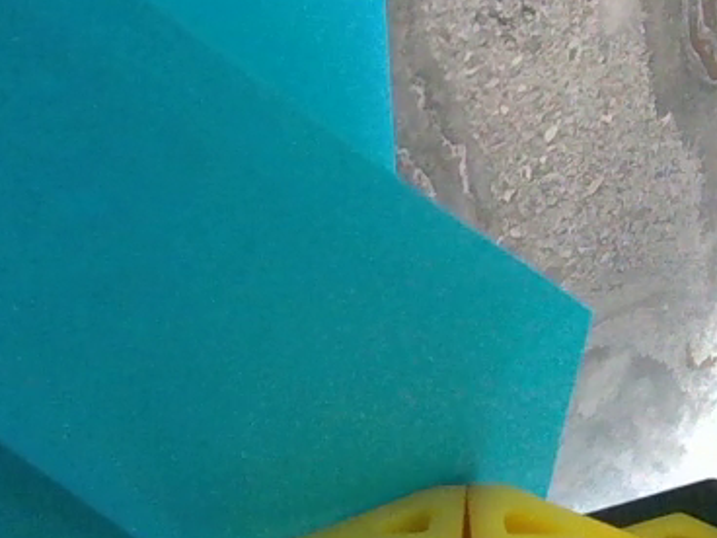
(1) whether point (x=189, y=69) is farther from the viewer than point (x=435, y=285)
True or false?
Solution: false
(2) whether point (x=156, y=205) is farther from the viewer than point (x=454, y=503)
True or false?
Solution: false
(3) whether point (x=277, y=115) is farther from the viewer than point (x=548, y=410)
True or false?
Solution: false
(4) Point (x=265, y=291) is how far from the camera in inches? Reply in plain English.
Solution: Somewhere near 2.8 in.
